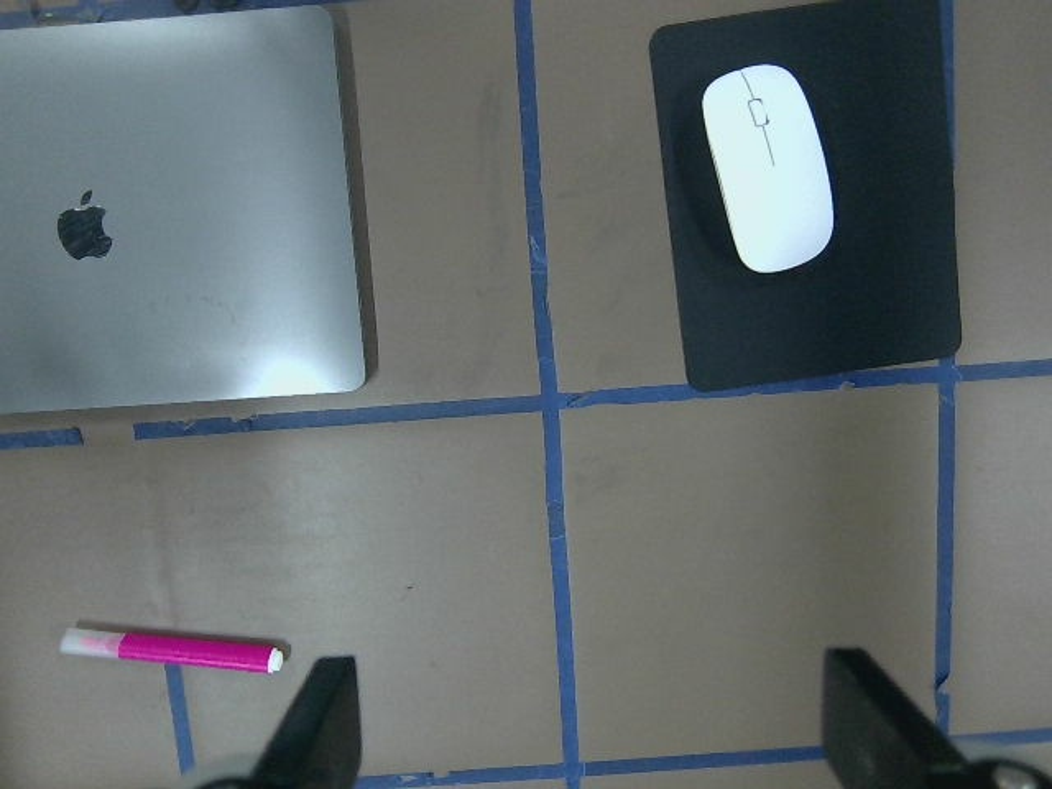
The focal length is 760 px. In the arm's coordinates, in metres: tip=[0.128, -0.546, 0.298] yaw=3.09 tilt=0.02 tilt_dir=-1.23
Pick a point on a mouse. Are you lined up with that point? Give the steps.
Mouse: pixel (768, 166)
Going straight down, the gripper lands at: (554, 452)
Offset right in the image ≈ 0.117 m
Offset up in the image ≈ 0.160 m
Image right, in the arm's axes = (cos(yaw), sin(yaw)) = (cos(3.09), sin(3.09)) = (-0.999, 0.052)
Image up, in the arm's axes = (-sin(yaw), cos(yaw)) = (-0.052, -0.999)
Move = offset right × image right + offset up × image up = 0.117 × (-0.999, 0.052) + 0.160 × (-0.052, -0.999) = (-0.125, -0.154) m
Goal = tip + move = (0.128, -0.546) + (-0.125, -0.154) = (0.003, -0.700) m
Distance to move = √((-0.125)² + (-0.154)²) = 0.198 m
Lined up (within 0.02 m)? 0.198 ≥ 0.02, so no
